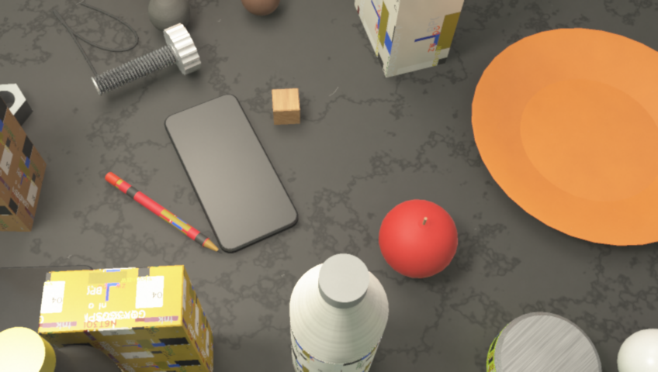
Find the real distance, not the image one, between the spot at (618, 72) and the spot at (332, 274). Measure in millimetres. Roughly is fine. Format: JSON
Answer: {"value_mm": 456}
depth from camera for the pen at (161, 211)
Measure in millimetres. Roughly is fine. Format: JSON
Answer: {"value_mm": 617}
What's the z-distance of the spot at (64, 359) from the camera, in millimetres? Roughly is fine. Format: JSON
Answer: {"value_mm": 369}
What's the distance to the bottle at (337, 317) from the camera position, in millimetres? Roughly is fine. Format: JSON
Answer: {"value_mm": 419}
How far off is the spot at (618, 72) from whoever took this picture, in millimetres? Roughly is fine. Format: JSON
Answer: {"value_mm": 707}
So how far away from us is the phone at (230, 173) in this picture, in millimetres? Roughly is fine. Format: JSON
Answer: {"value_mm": 639}
